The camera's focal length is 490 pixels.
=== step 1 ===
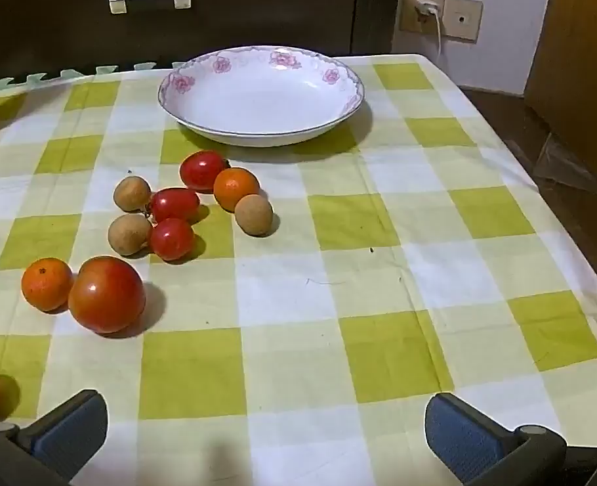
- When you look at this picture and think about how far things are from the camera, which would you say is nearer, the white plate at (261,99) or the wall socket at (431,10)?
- the white plate
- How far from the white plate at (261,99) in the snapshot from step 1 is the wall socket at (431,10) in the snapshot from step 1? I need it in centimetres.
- 59.3 cm
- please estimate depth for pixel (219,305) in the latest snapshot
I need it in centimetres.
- 28.7 cm
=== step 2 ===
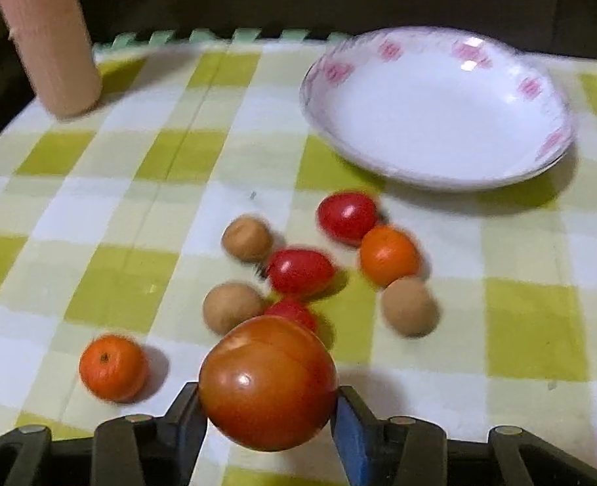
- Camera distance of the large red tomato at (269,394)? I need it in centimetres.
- 12.2 cm
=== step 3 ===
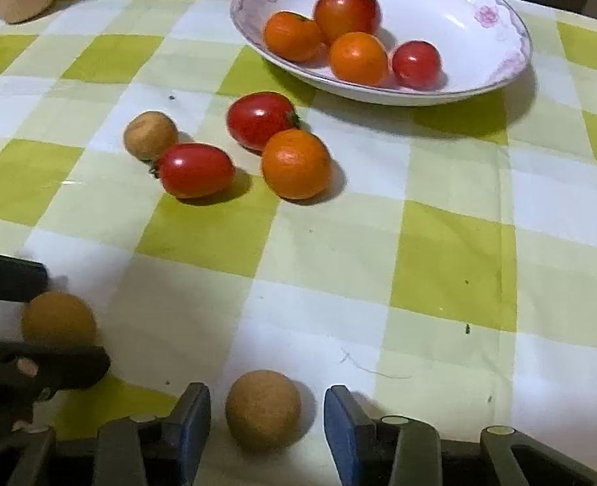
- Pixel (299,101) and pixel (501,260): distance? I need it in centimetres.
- 13.9 cm
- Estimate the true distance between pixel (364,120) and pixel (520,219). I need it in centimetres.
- 9.7 cm
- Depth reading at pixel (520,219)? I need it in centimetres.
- 22.3 cm
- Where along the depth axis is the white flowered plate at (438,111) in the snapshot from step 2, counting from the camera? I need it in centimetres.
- 33.6 cm
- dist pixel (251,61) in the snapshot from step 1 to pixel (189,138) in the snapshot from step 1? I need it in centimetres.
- 12.9 cm
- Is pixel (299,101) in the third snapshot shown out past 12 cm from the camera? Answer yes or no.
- yes
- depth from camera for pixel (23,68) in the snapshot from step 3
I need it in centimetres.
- 29.5 cm
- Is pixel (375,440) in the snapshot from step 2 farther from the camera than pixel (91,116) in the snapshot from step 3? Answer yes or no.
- no
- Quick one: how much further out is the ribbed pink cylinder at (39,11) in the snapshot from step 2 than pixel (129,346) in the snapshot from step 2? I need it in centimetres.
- 8.6 cm
